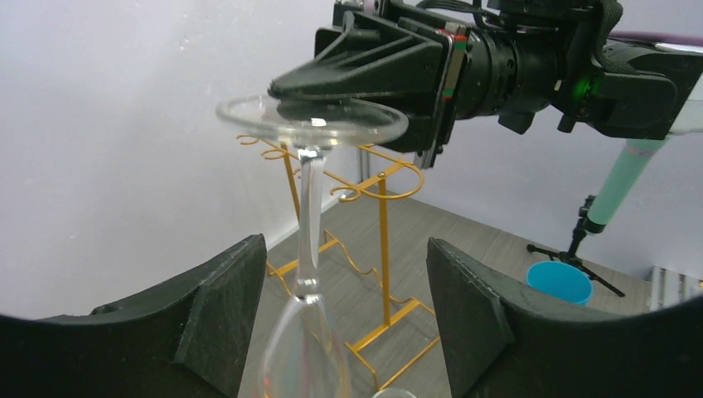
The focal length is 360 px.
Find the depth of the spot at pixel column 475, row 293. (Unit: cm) 9.2
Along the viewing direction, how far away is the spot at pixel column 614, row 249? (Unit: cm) 75.7
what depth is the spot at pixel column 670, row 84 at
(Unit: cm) 21.9
